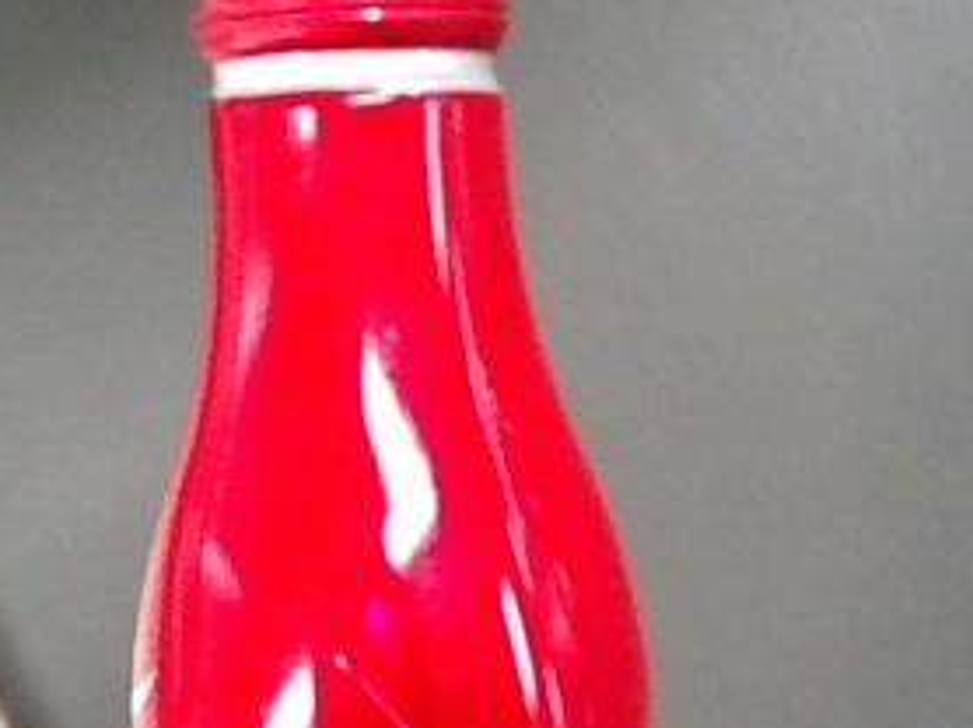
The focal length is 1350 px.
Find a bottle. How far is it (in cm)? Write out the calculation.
Position in the image: (386, 638)
Edge pixels: (152, 564), (621, 554)
Size in the image = √((621 - 152)² + (564 - 554)²) = 469 px
Real size ≈ 4.0 cm
Distance = focal length · real size / size in the image = 1350 · 4.0 / 469 = 11.5 cm
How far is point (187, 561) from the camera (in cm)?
11.1
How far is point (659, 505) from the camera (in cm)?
38.3
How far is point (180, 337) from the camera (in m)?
0.377
